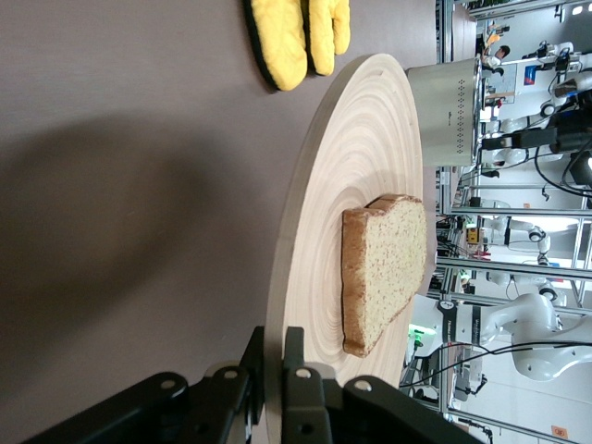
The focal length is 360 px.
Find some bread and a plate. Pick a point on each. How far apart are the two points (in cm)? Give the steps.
Bread: at (384, 273), depth ~ 28.4 cm
Plate: at (347, 194), depth ~ 25.0 cm
Offset in the image plane ~ 6.8 cm
Depth offset = 28.4 - 25.0 = 3.4 cm
Straight-line distance = sqrt(offset in the image plane**2 + depth offset**2) = sqrt(6.8**2 + 3.4**2) = 7.6 cm
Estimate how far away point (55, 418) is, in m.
0.202
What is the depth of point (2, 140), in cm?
17.4
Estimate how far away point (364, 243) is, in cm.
25.0
